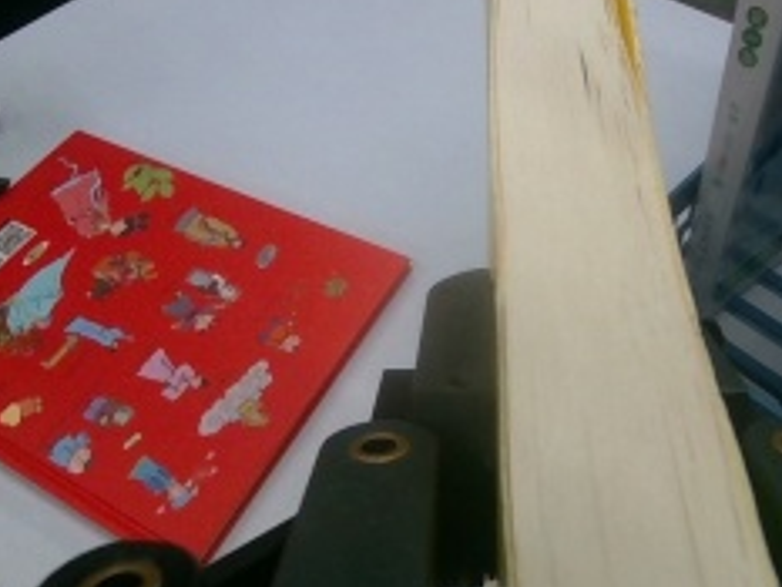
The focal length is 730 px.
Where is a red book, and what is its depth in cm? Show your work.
Pixel: (122, 333)
Edges: (17, 468), (202, 180)
Span in the image = sqrt((202 - 17)**2 + (468 - 180)**2) = 342 px
Real span ~ 17.3 cm
Distance = focal length * real span / span in the image = 730 * 17.3 / 342 = 36.9 cm
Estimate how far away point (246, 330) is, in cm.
35.4
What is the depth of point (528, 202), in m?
0.090
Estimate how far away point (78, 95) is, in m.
0.487
